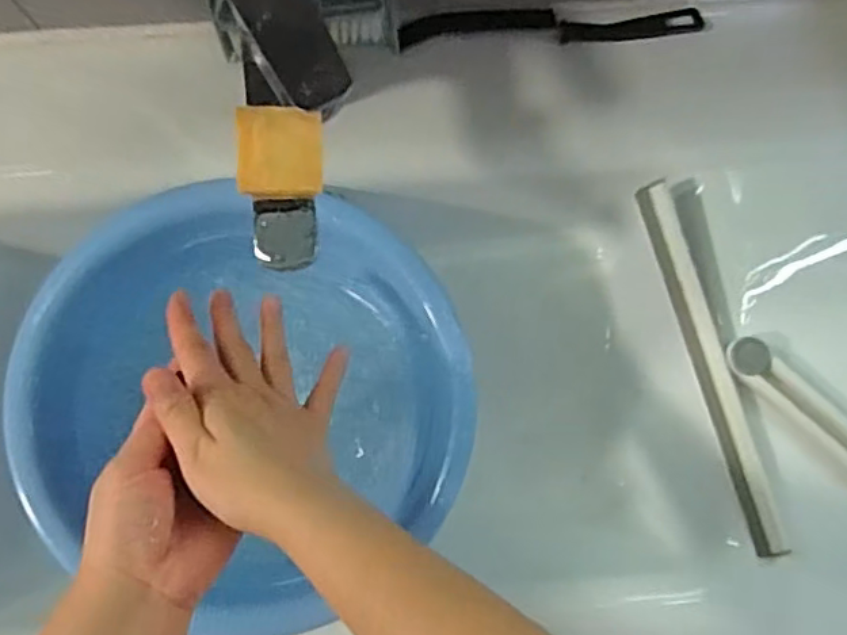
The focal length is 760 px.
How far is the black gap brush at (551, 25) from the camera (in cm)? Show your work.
Edges: (395, 31), (706, 21)
Real span across the line of sight ~ 22.9 cm
Span in the image = sqrt((706 - 395)**2 + (31 - 21)**2) = 311 px
Depth = focal length * real span / span in the image = 760 * 22.9 / 311 = 56.0 cm
